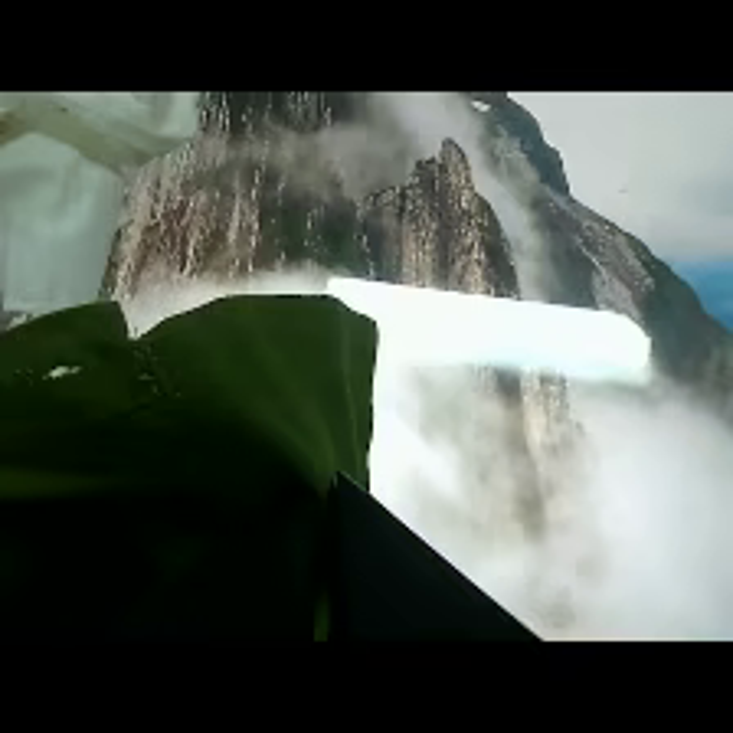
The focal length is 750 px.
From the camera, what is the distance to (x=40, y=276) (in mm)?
643

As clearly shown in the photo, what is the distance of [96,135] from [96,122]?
0.012 meters

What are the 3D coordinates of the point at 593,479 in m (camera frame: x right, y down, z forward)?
(0.213, 0.057, 0.579)

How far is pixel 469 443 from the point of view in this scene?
0.593 metres

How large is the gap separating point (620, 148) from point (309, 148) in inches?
10.41

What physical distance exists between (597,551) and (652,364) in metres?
0.156

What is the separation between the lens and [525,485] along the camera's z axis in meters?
0.582

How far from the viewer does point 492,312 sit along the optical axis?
2.017ft

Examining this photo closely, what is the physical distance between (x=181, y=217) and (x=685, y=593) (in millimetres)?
502

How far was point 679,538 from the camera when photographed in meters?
0.563

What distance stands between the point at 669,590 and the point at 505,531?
0.123 meters

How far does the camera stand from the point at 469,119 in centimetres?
65.6

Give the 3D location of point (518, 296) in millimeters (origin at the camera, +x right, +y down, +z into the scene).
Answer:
(165, -90, 615)

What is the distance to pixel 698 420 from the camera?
22.98 inches

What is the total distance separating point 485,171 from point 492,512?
0.290 meters

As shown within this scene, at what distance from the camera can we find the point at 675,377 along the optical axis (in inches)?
23.33

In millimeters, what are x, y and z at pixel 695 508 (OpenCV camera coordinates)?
(285, 78, 568)

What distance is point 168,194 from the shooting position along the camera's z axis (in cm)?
65.8
